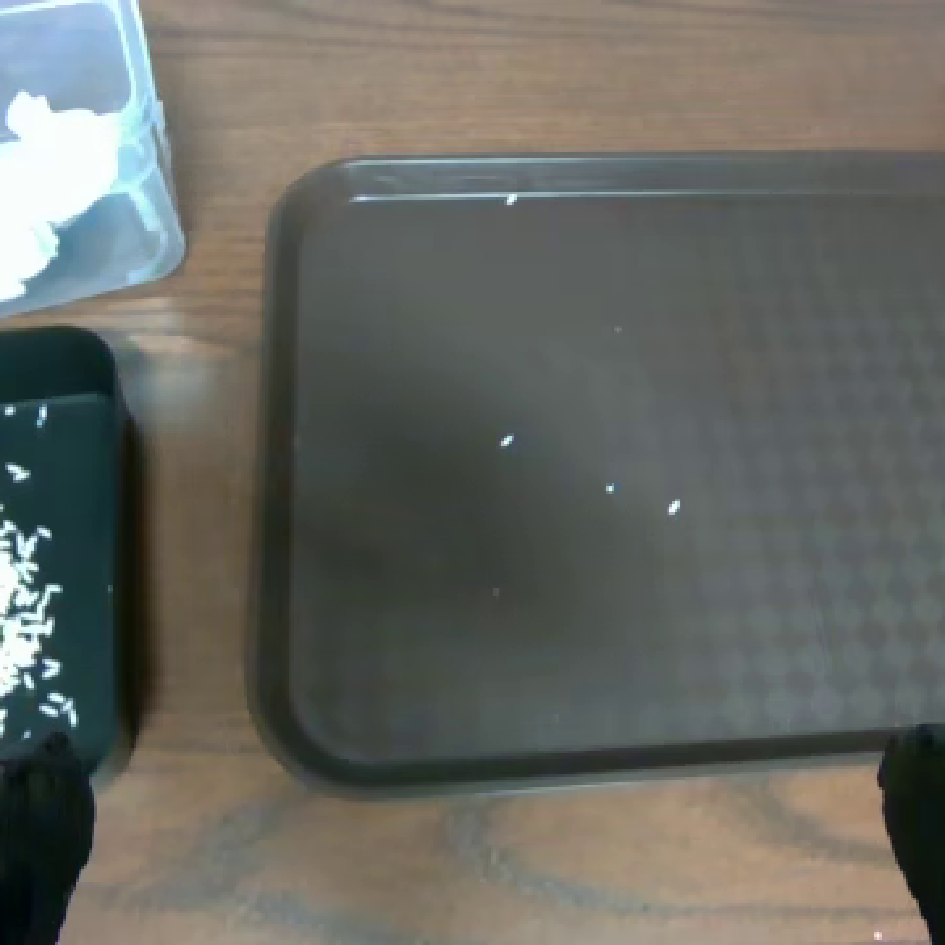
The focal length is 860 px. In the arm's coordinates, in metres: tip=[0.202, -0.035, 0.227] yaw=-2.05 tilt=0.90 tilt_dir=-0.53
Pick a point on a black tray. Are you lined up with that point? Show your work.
Black tray: at (799, 342)
Where the gripper would land if it went straight down: (433, 848)
Error right in the image ≈ 0.165 m
Error up in the image ≈ 0.222 m
Image right, in the arm's axes = (cos(yaw), sin(yaw)) = (cos(-2.05), sin(-2.05)) = (-0.461, -0.887)
Image up, in the arm's axes = (-sin(yaw), cos(yaw)) = (0.887, -0.461)
Move = error right × image right + error up × image up = 0.165 × (-0.461, -0.887) + 0.222 × (0.887, -0.461) = (0.121, -0.249) m
Goal = tip + move = (0.202, -0.035) + (0.121, -0.249) = (0.323, -0.284) m
Length of the move = √(0.121² + (-0.249)²) = 0.277 m
Lined up (within 0.02 m)? 0.277 ≥ 0.02, so no
